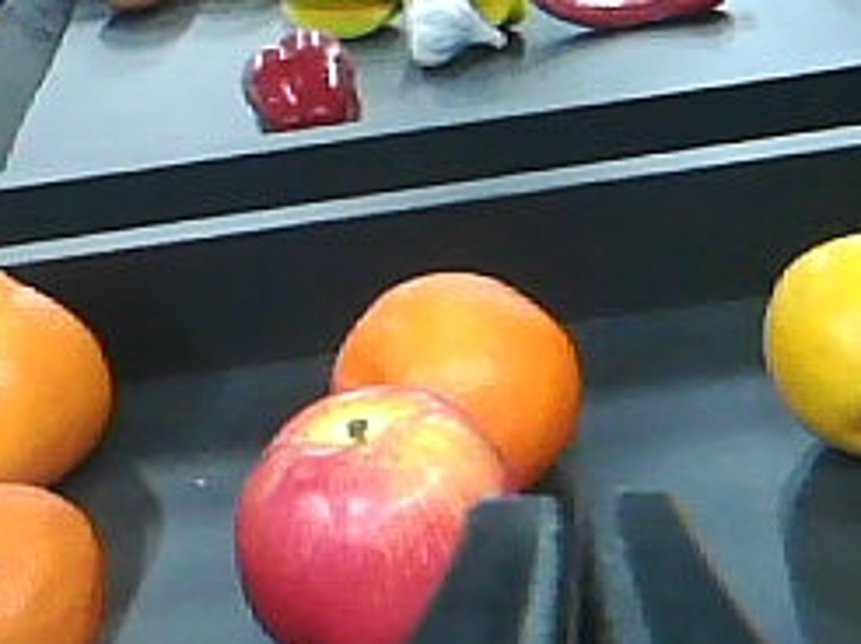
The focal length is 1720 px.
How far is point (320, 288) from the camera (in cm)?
81.7
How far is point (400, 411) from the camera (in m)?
0.58
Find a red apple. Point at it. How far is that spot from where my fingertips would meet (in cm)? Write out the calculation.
Where the fingertips would meet: at (568, 625), depth ≈ 12.0 cm
Red apple: at (362, 491), depth ≈ 55.0 cm
Forward = object depth - fingertip depth = 55.0 - 12.0 = 43.0 cm
Right of the fingertips ≈ -6.6 cm
Down from the fingertips ≈ 6.4 cm
Total distance = √(forward² + right² + down²) = √(43.0² + (-6.6)² + 6.4²) = 44.0 cm
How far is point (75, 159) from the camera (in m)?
1.15
